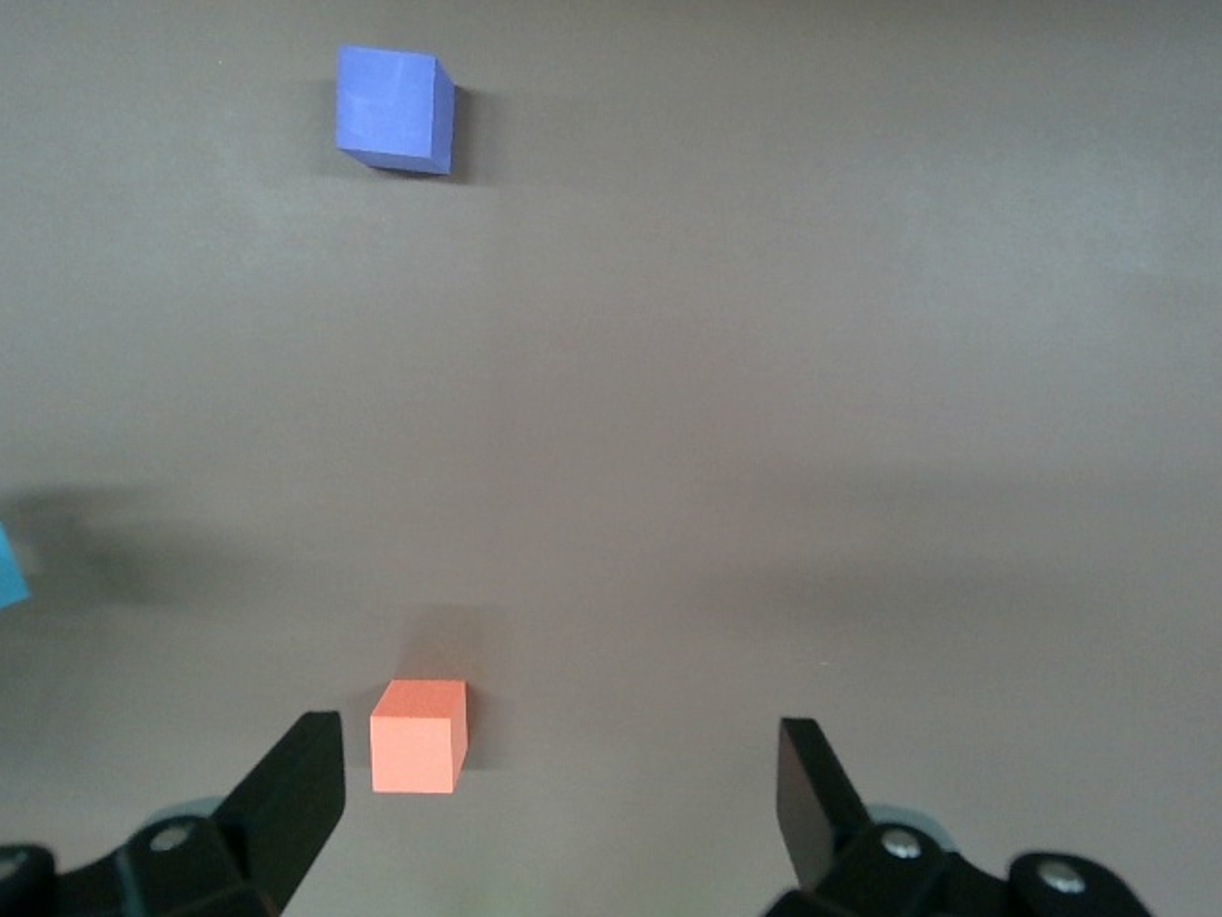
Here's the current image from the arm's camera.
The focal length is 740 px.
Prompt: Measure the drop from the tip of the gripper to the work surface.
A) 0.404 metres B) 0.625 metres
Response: A

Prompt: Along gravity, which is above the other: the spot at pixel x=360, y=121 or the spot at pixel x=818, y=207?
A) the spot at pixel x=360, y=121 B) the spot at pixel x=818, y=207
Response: A

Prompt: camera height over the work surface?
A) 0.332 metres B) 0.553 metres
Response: B

